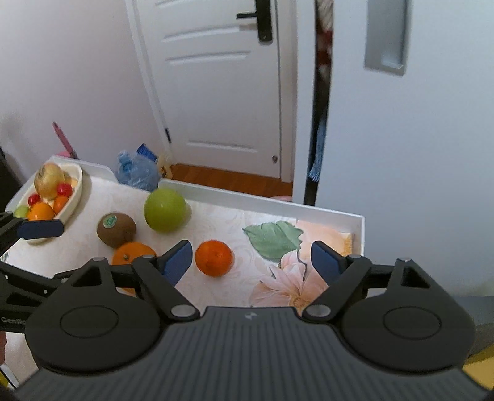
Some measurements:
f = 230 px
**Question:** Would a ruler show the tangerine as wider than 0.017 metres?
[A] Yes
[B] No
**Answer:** A

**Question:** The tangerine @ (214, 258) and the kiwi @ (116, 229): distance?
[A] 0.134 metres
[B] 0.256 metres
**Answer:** A

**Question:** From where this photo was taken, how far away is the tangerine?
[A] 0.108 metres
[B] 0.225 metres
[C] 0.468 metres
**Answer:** B

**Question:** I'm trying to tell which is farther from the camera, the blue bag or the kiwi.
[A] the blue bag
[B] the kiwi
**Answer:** A

